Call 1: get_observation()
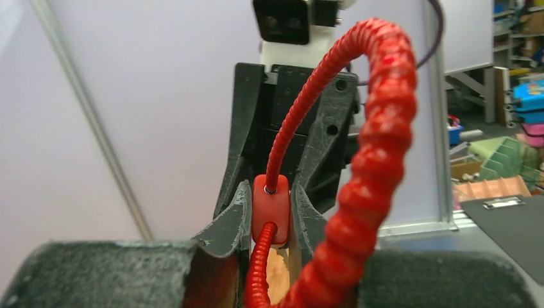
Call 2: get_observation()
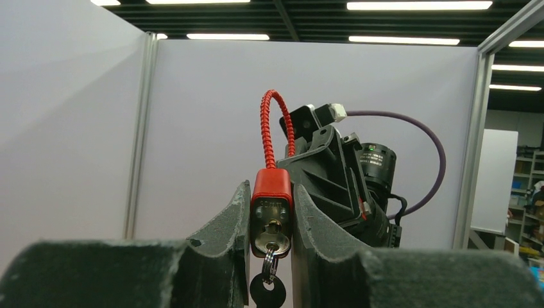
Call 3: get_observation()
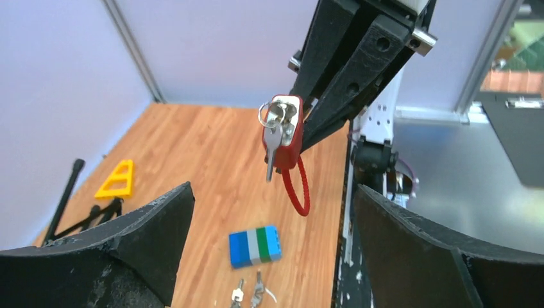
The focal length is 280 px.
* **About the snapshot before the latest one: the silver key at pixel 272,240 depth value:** 115 mm
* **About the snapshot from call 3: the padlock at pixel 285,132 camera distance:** 143 mm
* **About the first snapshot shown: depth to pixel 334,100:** 189 mm
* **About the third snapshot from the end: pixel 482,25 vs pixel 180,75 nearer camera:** pixel 180,75
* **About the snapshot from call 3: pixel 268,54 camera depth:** 821 mm
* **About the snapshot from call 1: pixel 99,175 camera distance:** 895 mm
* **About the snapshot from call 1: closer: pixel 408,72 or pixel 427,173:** pixel 408,72
